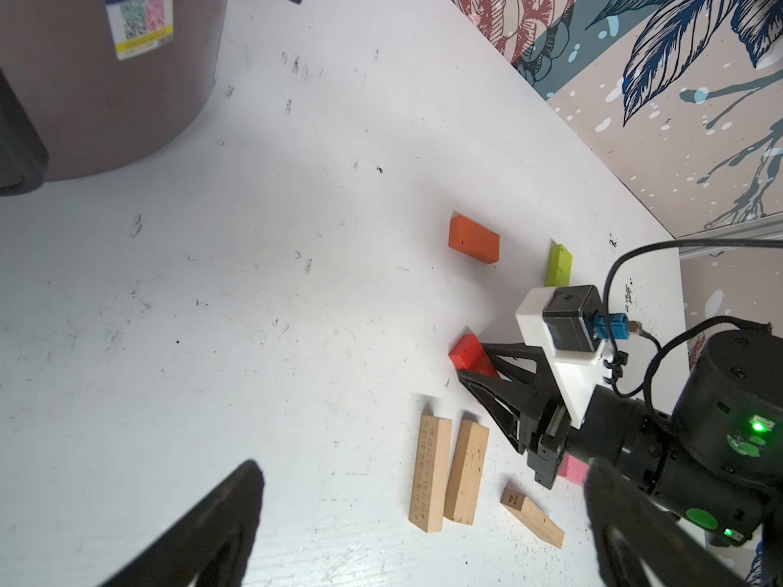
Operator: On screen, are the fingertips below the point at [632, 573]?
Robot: no
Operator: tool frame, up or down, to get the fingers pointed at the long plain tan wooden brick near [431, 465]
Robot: down
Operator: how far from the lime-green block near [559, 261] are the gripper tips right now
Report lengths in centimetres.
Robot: around 38.6 cm
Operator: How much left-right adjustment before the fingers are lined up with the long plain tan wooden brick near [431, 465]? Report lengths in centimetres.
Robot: right: 0.8 cm
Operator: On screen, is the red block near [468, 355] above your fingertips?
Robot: yes
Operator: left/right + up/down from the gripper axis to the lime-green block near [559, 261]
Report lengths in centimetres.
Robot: right: 17.9 cm / down: 7.8 cm
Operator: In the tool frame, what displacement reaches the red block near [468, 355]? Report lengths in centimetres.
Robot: right: 4.3 cm / down: 10.5 cm / forward: 18.5 cm
